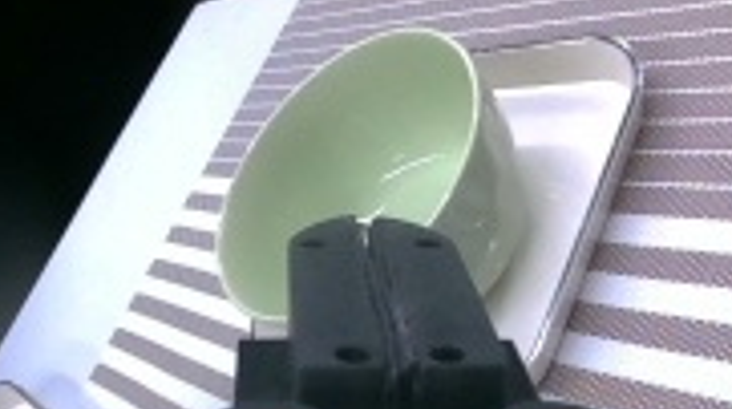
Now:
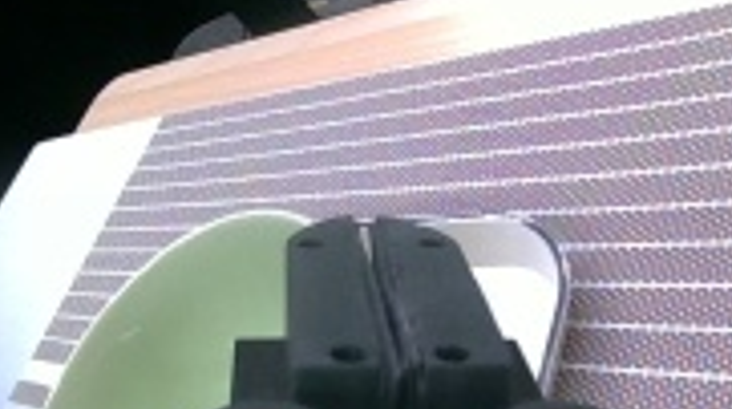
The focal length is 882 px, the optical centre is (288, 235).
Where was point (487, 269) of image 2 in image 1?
[580, 83]
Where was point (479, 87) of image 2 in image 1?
out of view
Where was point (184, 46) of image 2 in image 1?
out of view
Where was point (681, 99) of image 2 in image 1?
out of view
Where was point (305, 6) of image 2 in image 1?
out of view
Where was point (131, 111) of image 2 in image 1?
out of view
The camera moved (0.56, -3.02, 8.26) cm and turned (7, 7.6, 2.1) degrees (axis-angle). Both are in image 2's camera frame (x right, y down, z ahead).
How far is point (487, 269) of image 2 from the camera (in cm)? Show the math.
In image 1: (580, 83)
Lens distortion: small
Corrected for the turn = (580, 83) rotated by (-7, -7.6, -2.1) degrees = (448, 188)
Disparity in y = 188 - 269 = -81 px
Pixels from centre = 188 - 235 = -47 px
Depth = (focal length * move down - pixels from centre * move ahead) / disparity = (882 * (-3.02) - (-47) * 8.26) / (-81) = (-2663.64 - (-388.22)) / (-81) = -2275.42 / (-81) = 28.1 cm
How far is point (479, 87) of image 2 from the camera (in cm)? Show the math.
In image 1: out of view, so can't triangulate
Estimated depth ≈ 32.9 cm
